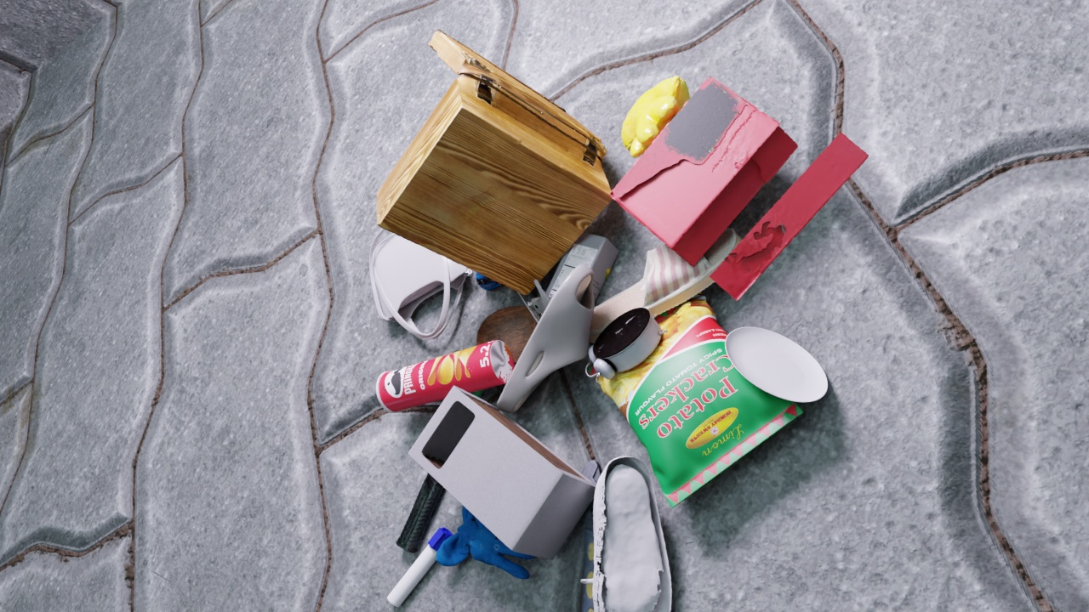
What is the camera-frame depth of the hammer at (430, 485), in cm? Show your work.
Edges: (501, 341), (396, 544)
Physical size across the line of sight ≈ 35.9 cm
Size in the image = √((501 - 396)² + (544 - 341)²) = 229 px
Focal length ≈ 780 px
Distance = focal length · physical size / size in the image = 780 · 35.9 / 229 = 122.3 cm
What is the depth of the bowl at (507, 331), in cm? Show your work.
Edges: (529, 309), (507, 351)
Physical size across the line of sight ≈ 7.6 cm
Size in the image = √((529 - 507)² + (351 - 309)²) = 47 px
Distance = focal length · physical size / size in the image = 780 · 7.6 / 47 = 126.1 cm
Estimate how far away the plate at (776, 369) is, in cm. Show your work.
Edges: (726, 337), (826, 391)
Physical size across the line of sight ≈ 14.2 cm
Size in the image = √((826 - 726)² + (391 - 337)²) = 114 px
Distance = focal length · physical size / size in the image = 780 · 14.2 / 114 = 97.2 cm
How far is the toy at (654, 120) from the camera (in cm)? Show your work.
Edges: (681, 78), (624, 145)
Physical size across the line of sight ≈ 13.5 cm
Size in the image = √((681 - 624)² + (145 - 78)²) = 88 px
Distance = focal length · physical size / size in the image = 780 · 13.5 / 88 = 119.7 cm
